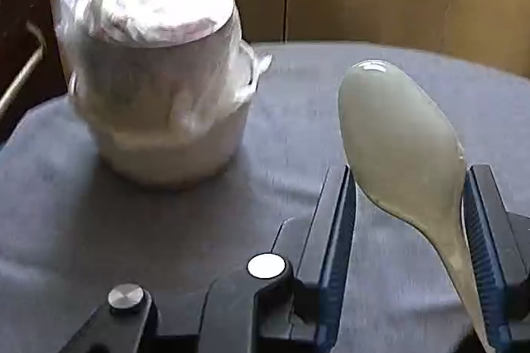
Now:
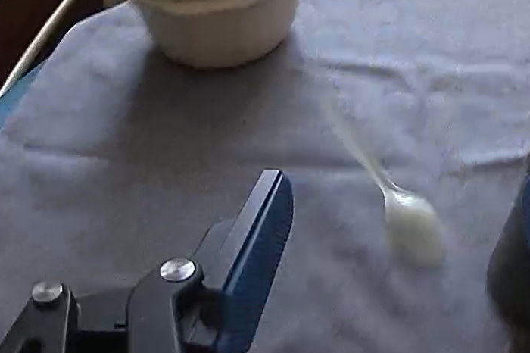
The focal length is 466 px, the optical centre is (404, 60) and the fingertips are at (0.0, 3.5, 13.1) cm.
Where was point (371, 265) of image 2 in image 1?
out of view
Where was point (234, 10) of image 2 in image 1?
[175, 145]
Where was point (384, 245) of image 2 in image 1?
out of view
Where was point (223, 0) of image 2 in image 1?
[165, 134]
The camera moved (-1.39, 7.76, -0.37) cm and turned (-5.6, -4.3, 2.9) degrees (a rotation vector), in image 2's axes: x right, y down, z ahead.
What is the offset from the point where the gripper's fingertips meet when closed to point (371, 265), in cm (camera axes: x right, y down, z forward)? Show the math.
Same point in image 1: out of view, so can't triangulate
Estimated depth ≈ 26.4 cm
Right of the camera ≈ -2.0 cm
Down from the camera ≈ 12.5 cm
Offset = (right, down, depth) - fingertips = (-2.0, 12.5, 26.4) - (0.0, 3.5, 13.1) = (-2.0, 9.0, 13.3) cm
Between the fingers? no
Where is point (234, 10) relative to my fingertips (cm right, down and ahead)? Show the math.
Same point in image 1: (175, 145)
Lens distortion: too large to triangulate
Estimated depth ≈ 34.6 cm
Right of the camera ≈ -13.3 cm
Down from the camera ≈ -3.9 cm
Offset = (right, down, depth) - fingertips = (-13.3, -3.9, 34.6) - (0.0, 3.5, 13.1) = (-13.3, -7.4, 21.5) cm
Between the fingers? no
